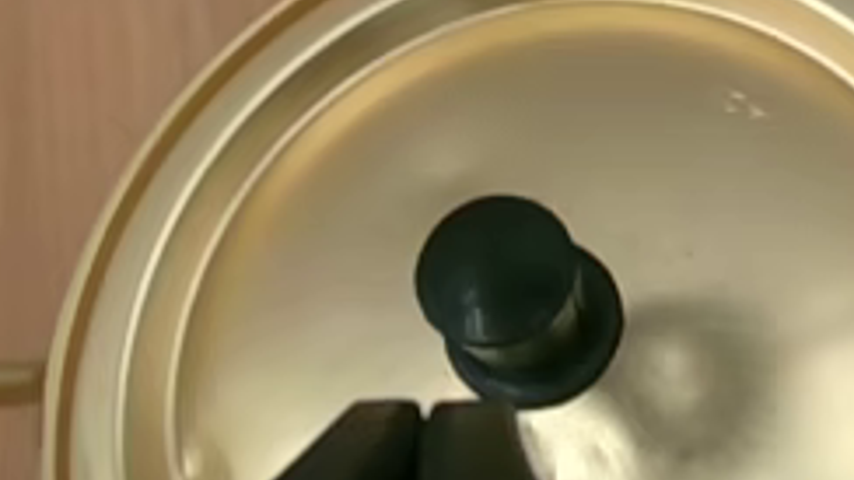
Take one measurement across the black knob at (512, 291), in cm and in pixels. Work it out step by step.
Physical size ~ 3.4 cm
Opposite edges: (456, 208), (579, 392)
Size in the image = sqrt((579 - 456)**2 + (392 - 208)**2) = 221 px
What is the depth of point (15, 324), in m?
0.31
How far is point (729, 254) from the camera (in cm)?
21.4
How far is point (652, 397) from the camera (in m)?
0.20
